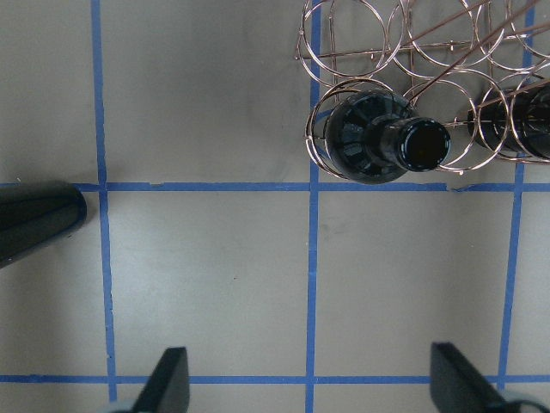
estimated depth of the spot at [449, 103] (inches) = 17.6
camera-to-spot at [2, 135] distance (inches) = 17.8
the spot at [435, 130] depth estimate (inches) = 7.9
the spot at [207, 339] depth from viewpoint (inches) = 19.1
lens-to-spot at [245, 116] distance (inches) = 17.8
